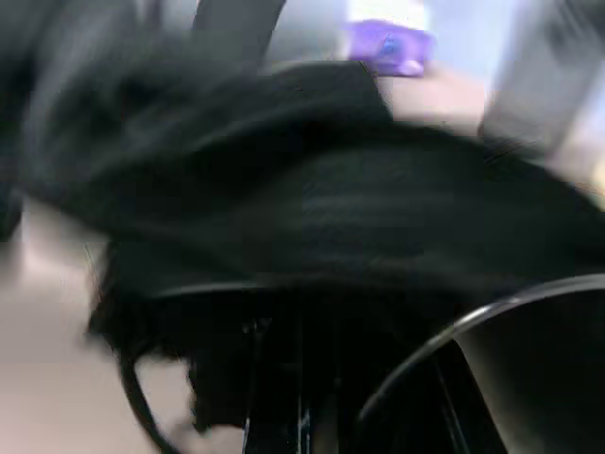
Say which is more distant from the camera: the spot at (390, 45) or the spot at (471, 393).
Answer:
The spot at (390, 45).
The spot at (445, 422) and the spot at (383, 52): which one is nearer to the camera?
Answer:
The spot at (445, 422).
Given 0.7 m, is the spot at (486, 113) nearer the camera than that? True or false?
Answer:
True.
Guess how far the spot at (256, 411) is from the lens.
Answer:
0.054 m.
